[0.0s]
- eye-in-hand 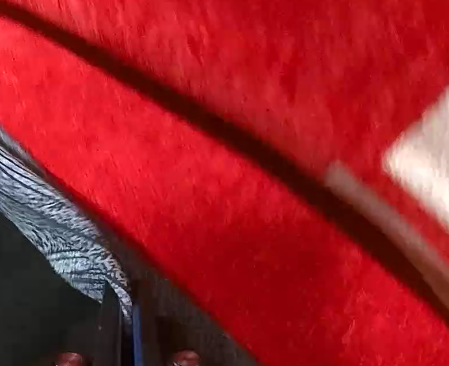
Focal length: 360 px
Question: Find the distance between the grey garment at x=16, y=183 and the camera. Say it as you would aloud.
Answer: Fifteen centimetres.

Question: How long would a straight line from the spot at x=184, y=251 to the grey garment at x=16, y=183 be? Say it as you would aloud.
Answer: Nine centimetres.

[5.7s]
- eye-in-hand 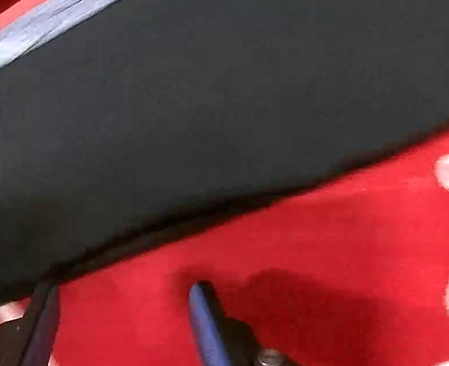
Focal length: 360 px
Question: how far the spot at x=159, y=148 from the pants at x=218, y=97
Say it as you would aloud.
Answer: Four centimetres.

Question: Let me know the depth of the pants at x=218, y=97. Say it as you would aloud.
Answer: Sixteen centimetres.

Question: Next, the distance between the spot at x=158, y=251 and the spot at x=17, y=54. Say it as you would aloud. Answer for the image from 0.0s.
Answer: Sixteen centimetres.

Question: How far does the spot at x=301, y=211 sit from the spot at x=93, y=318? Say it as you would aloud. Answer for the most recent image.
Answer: Eleven centimetres.

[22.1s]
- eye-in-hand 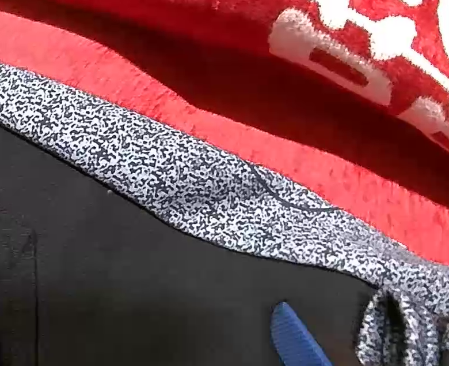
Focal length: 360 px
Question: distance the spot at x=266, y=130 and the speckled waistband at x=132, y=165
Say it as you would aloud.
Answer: Ten centimetres.

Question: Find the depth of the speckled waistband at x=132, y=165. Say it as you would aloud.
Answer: Twelve centimetres.

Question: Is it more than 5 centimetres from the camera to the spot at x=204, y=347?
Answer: Yep.

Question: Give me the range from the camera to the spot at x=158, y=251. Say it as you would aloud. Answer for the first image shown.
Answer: Sixteen centimetres.

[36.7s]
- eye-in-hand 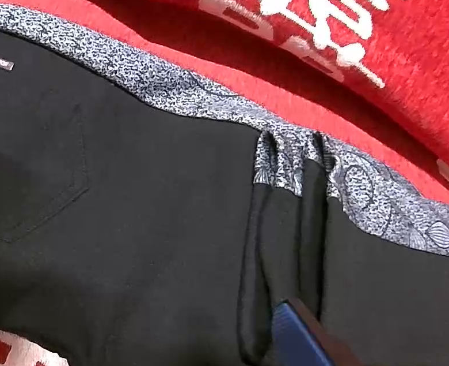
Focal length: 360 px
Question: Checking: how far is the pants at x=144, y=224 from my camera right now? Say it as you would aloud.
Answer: Nineteen centimetres.

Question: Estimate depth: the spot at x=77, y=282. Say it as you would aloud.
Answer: Sixteen centimetres.

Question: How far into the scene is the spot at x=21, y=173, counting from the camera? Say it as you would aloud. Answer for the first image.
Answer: Fifteen centimetres.

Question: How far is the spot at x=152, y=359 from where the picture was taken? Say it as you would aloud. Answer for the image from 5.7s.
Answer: Fourteen centimetres.

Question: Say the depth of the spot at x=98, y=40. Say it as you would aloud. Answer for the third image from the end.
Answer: Eighteen centimetres.

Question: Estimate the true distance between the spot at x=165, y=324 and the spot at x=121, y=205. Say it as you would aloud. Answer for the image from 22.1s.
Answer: Five centimetres.

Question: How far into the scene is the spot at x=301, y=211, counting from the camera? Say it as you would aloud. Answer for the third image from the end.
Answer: Fifteen centimetres.

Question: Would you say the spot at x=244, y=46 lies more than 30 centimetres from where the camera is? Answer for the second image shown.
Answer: Nope.

